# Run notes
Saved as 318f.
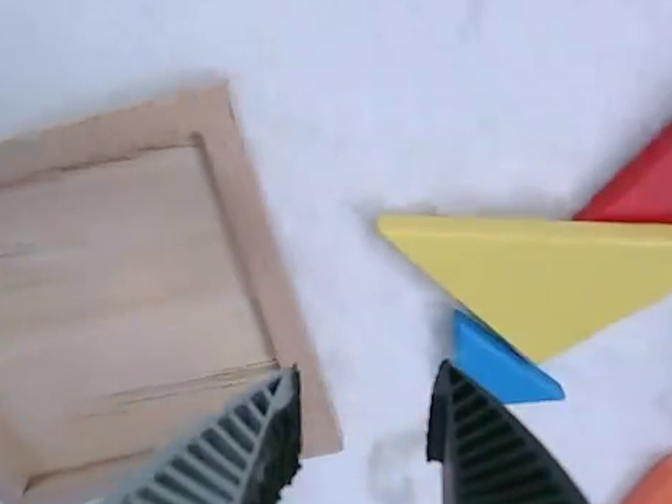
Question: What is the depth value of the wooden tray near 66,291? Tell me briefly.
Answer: Looks like 0.186 m.

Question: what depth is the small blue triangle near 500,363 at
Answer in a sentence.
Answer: Its depth is about 0.195 m.

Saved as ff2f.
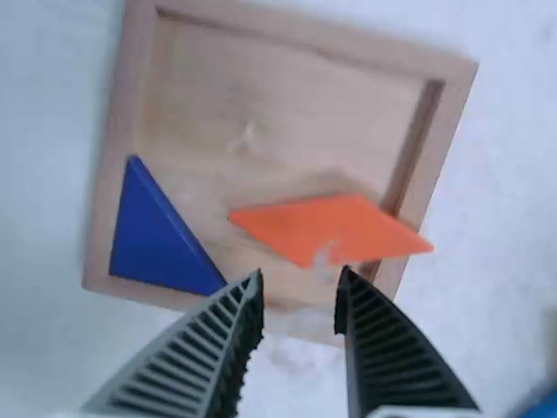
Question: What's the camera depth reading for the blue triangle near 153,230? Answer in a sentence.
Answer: It's roughly 0.165 m from the lens.

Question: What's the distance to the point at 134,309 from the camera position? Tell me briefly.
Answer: Around 0.181 m.

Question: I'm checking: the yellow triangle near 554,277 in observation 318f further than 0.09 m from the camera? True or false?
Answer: true

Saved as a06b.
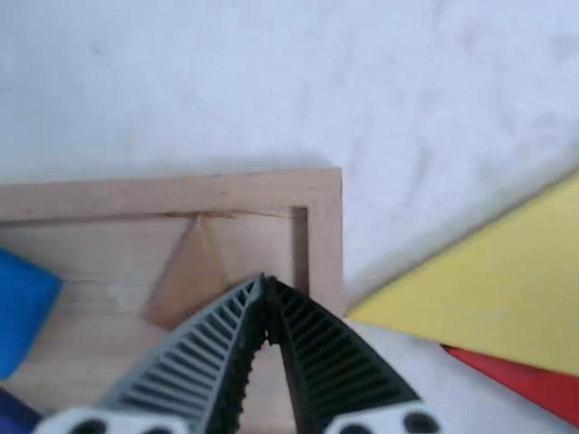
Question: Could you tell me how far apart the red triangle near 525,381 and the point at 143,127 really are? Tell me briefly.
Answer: roughly 0.129 m

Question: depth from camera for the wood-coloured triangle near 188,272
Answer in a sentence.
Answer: That's 0.117 m.

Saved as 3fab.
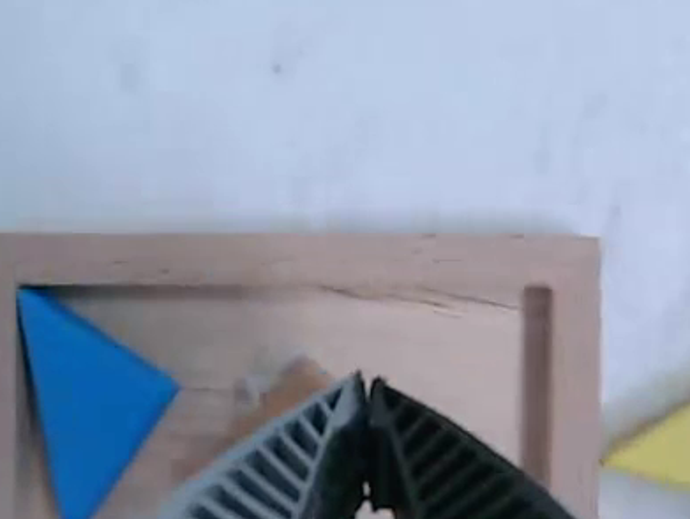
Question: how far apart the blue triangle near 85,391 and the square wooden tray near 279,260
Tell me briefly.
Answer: roughly 0.042 m

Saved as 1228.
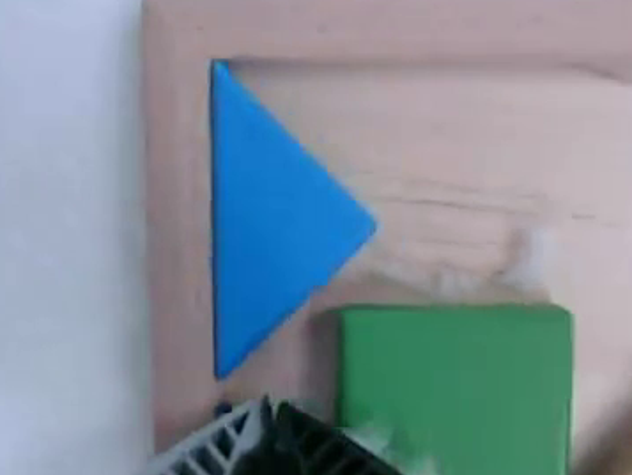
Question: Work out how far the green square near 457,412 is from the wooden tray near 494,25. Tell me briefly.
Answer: approx 0.057 m

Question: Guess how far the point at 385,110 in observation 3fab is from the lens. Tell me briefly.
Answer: Around 0.157 m.

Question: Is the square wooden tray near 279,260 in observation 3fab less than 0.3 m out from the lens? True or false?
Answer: true

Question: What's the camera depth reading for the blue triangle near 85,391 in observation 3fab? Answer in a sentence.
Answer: I'd say 0.150 m.

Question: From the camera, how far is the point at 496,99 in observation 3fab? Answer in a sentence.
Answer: It's 0.155 m away.

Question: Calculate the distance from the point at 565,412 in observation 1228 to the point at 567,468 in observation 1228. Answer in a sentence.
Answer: It comes to 0.009 m.

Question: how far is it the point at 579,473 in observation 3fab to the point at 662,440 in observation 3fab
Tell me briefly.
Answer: Roughly 0.017 m.

